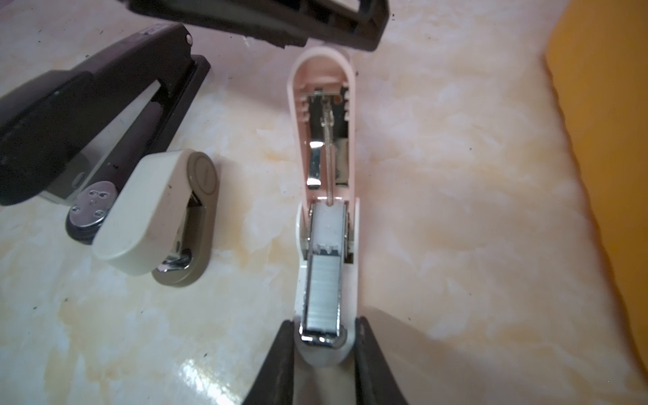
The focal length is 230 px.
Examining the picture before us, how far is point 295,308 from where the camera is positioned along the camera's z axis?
102mm

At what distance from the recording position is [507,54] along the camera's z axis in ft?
0.516

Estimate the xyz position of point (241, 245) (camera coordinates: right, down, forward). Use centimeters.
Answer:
(-4.4, 2.2, 12.3)

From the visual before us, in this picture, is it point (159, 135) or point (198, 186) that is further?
point (159, 135)

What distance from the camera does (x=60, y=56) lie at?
235 mm

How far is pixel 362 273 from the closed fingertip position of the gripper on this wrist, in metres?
0.031

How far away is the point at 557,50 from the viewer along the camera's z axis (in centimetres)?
13.3

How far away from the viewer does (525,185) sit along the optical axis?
117mm

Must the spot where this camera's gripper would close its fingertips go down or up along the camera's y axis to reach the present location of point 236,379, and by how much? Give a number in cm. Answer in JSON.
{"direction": "down", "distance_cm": 2.1}

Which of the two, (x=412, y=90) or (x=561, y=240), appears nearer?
(x=561, y=240)

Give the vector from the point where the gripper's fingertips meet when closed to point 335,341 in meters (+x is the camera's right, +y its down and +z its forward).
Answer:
(0.006, -0.002, -0.010)

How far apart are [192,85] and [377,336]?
205 mm

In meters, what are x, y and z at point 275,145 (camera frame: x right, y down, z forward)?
(-0.031, -0.035, 0.149)

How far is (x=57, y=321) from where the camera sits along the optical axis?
118 mm

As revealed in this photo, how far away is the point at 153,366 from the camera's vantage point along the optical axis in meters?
0.104

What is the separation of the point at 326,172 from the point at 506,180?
101mm

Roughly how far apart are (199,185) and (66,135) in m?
0.062

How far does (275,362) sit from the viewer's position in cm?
7.0

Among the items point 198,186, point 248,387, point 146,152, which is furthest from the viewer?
point 146,152

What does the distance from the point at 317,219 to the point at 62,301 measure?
0.486 feet

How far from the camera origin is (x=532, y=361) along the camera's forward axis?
0.288 feet

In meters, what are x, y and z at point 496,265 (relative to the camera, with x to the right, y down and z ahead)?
(0.080, 0.027, 0.103)

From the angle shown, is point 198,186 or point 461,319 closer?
point 461,319

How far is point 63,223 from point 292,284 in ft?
0.511

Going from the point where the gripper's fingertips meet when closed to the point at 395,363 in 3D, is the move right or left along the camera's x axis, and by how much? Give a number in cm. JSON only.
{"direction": "right", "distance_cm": 3.1}

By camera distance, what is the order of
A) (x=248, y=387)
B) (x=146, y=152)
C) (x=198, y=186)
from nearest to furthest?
(x=248, y=387) < (x=198, y=186) < (x=146, y=152)

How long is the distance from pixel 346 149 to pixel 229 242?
0.082 metres
